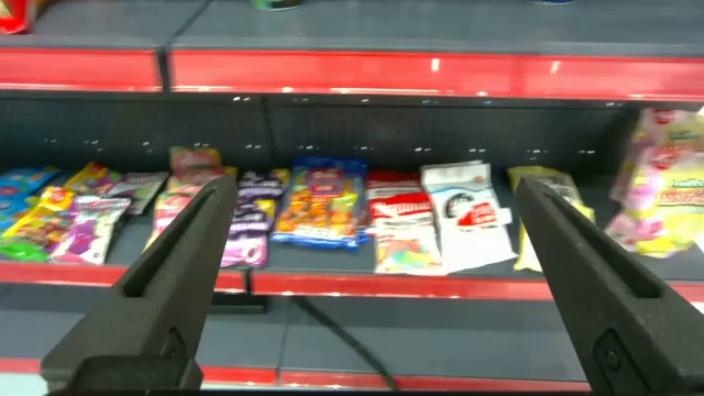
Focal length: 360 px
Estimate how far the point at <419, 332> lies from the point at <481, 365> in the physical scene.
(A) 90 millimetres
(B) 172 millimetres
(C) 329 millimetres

(B) 172 millimetres

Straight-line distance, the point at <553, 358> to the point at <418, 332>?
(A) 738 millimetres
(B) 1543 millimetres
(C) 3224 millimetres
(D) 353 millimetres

(D) 353 millimetres

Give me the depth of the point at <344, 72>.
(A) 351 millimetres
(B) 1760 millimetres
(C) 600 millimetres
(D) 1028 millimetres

(A) 351 millimetres

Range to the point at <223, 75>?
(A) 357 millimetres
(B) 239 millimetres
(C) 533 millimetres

(A) 357 millimetres

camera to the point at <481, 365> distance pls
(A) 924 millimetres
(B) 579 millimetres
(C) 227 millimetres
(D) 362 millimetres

(A) 924 millimetres

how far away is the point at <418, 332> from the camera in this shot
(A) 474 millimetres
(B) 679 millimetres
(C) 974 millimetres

(C) 974 millimetres

